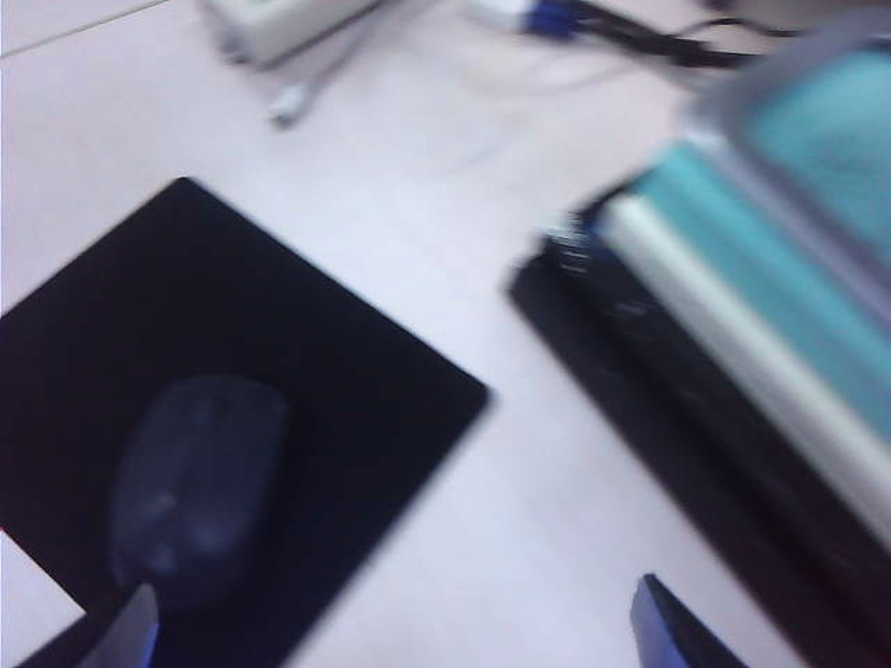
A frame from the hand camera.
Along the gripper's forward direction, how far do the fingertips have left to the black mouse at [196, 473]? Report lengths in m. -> 0.120
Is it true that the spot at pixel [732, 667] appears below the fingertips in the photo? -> yes
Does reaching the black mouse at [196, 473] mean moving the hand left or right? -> left
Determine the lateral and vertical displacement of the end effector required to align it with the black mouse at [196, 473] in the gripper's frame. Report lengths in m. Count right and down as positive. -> (-0.095, 0.097)
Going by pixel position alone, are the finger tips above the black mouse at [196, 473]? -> no
